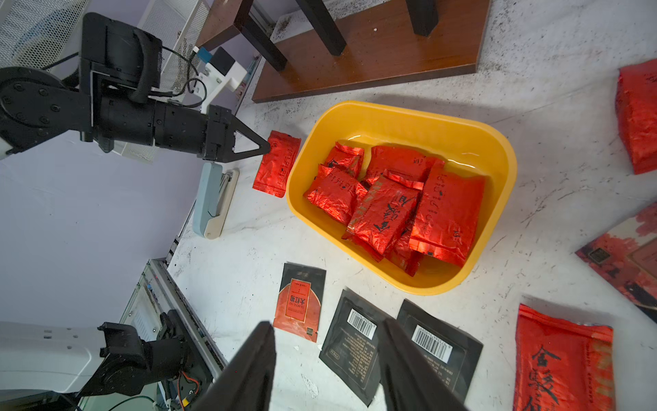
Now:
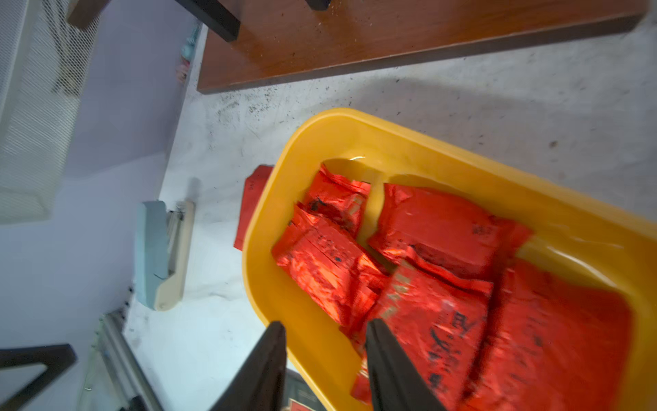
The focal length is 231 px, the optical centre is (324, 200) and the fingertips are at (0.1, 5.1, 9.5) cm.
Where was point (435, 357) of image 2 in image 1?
[387, 214]
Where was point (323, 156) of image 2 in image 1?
[336, 137]
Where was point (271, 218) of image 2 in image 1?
[303, 171]
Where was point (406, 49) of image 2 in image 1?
[379, 77]
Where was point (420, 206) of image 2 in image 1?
[389, 154]
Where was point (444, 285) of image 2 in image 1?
[399, 185]
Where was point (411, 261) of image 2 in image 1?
[383, 175]
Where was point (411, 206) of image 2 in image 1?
[384, 154]
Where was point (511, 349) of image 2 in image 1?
[429, 199]
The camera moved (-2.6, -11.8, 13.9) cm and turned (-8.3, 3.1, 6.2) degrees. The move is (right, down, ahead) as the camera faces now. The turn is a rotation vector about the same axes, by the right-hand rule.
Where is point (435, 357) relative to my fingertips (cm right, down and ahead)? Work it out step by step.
Same point in image 1: (387, 214)
Lens distortion: small
Without the rotation = (387, 214) rotated by (8.3, -3.1, -6.2) degrees = (373, 174)
Shift in y = 174 - 357 = -183 px
Pixels from centre = 174 - 200 = -26 px
Depth = (focal length × move down - pixels from centre × move ahead) / shift = (231 × (-11.8) - (-26) × 13.9) / (-183) = (-2725.8 - (-361.4)) / (-183) = -2364.4 / (-183) = 12.9 cm
Right of the camera ≈ 6.3 cm
Down from the camera ≈ 8.1 cm
Offset = (right, down, depth) - fingertips = (6.3, 8.1, 12.9) - (0.1, 5.1, 9.5) = (6.2, 3.0, 3.4) cm
Between the fingers? no
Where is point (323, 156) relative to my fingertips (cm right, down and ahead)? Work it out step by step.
Same point in image 1: (336, 137)
Lens distortion: small, but non-square pixels can throw off triangulation
Estimated depth ≈ 20.8 cm
Right of the camera ≈ -0.1 cm
Down from the camera ≈ -3.8 cm
Offset = (right, down, depth) - fingertips = (-0.1, -3.8, 20.8) - (0.1, 5.1, 9.5) = (-0.2, -8.9, 11.3) cm
Between the fingers? no
